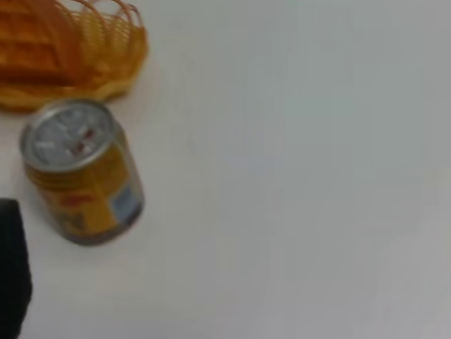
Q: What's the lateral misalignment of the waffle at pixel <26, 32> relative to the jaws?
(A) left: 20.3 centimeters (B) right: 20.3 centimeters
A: A
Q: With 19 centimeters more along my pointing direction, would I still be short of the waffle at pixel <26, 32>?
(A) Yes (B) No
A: A
